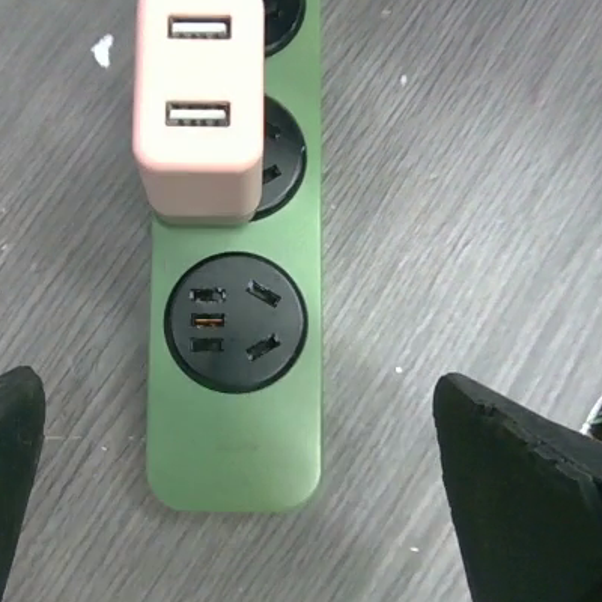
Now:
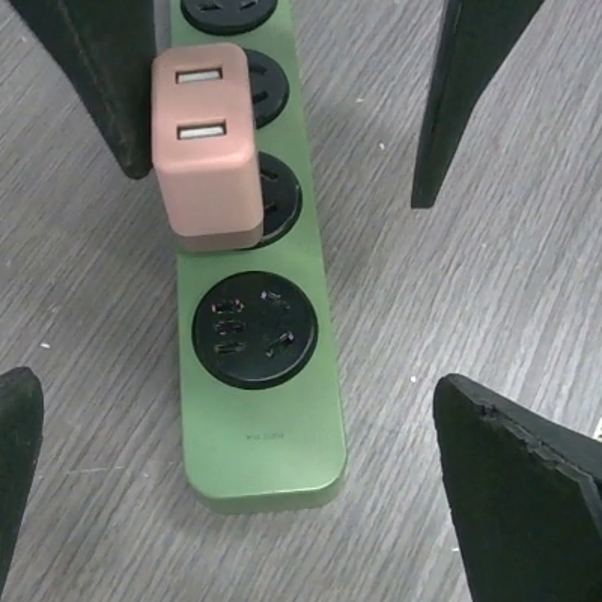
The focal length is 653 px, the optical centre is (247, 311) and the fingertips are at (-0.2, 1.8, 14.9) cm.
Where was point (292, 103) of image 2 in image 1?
[308, 23]
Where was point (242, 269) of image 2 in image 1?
[228, 249]
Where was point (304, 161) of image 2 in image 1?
[313, 95]
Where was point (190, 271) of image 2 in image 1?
[167, 243]
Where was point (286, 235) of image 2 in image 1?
[283, 208]
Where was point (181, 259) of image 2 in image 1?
[158, 226]
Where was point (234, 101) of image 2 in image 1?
[242, 77]
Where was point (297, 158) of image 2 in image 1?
[305, 104]
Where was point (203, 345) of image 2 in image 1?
[177, 336]
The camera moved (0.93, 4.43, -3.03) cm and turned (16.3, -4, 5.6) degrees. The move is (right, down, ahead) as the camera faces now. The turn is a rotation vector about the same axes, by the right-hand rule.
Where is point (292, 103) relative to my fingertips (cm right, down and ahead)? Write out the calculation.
Match in image 1: (308, 23)
Lens distortion: small
With the camera's turn undone = (308, 23) rotated by (-16.3, 4, -5.6) degrees = (330, 217)
Shift in y = 217 - 103 = 114 px
Pixels from centre = 217 - 311 = -94 px
Depth = (focal length * move down - pixels from centre * move ahead) / shift = (653 * 4.43 - (-94) * (-3.03)) / 114 = (2892.79 - 284.82) / 114 = 2607.97 / 114 = 22.9 cm
Right of the camera = (x - centre x) * depth / focal length = (292 - 247) * 22.9 / 653 = 1.6 cm
Down from the camera = (y - centre y) * depth / focal length = (103 - 311) * 22.9 / 653 = -7.3 cm
Offset = (right, down, depth) - fingertips = (1.6, -7.3, 22.9) - (-0.2, 1.8, 14.9) = (1.8, -9.1, 8.0) cm
Would closing now pinch that exact spot? no
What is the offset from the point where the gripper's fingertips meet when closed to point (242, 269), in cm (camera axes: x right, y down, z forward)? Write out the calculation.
Match in image 1: (228, 249)
Lens distortion: small
With the camera's turn undone = (228, 249) rotated by (-16.3, 4, -5.6) degrees = (277, 436)
Shift in y = 436 - 269 = 167 px
Pixels from centre = 436 - 311 = 125 px
Depth = (focal length * move down - pixels from centre * move ahead) / shift = (653 * 4.43 - 125 * (-3.03)) / 167 = (2892.79 - (-378.75)) / 167 = 3271.54 / 167 = 19.6 cm
Right of the camera = (x - centre x) * depth / focal length = (242 - 247) * 19.6 / 653 = -0.2 cm
Down from the camera = (y - centre y) * depth / focal length = (269 - 311) * 19.6 / 653 = -1.3 cm
Offset = (right, down, depth) - fingertips = (-0.2, -1.3, 19.6) - (-0.2, 1.8, 14.9) = (0.0, -3.1, 4.7) cm
Would closing now pinch that exact spot? no
